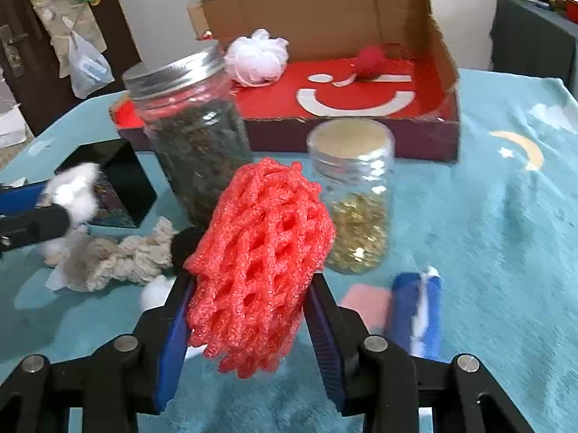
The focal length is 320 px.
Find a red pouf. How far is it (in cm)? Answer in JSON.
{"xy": [269, 236], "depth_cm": 10.2}
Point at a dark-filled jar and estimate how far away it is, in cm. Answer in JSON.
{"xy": [194, 127], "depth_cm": 16.2}
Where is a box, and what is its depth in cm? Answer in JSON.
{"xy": [125, 194], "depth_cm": 24.6}
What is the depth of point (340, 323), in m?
0.085
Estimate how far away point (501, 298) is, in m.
0.128
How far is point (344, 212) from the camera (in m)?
0.152
